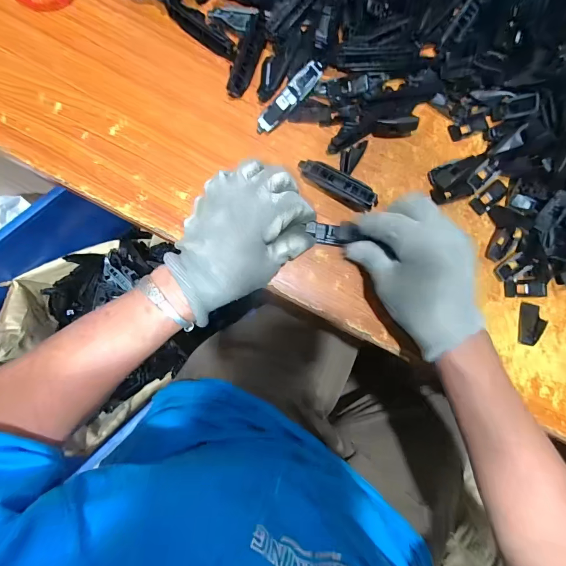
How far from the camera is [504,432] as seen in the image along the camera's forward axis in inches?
9.66

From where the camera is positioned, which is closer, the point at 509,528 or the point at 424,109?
the point at 509,528

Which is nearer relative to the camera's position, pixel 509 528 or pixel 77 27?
pixel 509 528

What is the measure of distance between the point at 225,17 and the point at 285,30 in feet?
0.203

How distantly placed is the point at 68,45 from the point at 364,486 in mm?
560

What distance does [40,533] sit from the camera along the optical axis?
0.531 feet

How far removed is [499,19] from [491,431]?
1.245 ft

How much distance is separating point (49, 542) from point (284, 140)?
341 millimetres

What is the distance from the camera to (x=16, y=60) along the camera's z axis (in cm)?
32.5

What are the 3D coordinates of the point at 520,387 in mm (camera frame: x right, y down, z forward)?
(230, 101, 324)

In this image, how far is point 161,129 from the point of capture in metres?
0.329

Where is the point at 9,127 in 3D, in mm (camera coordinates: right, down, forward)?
(-258, -147, 317)

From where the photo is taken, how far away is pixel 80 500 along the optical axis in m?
0.188

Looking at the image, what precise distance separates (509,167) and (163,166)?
1.151ft

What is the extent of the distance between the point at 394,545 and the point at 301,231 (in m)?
0.330

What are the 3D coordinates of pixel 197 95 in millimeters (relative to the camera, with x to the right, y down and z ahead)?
(-85, -188, 337)

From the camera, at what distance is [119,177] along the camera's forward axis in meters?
0.320

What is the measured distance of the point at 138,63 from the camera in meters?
0.335

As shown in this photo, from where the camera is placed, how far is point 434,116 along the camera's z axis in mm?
352

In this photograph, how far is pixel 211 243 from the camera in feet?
0.860
